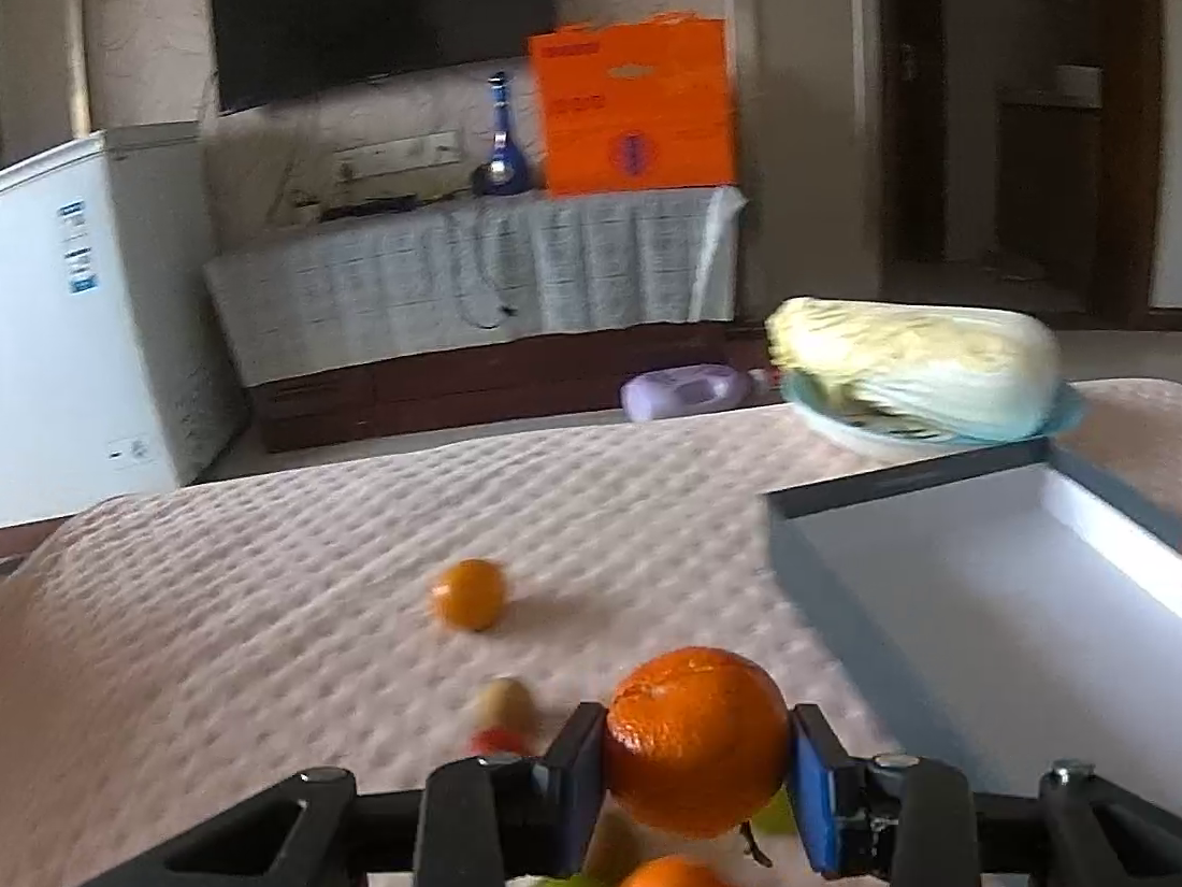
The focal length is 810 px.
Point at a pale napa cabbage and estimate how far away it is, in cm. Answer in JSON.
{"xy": [978, 373], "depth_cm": 46.3}
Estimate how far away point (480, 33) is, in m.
1.66
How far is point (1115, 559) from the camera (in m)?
0.37
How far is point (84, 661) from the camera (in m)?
0.34
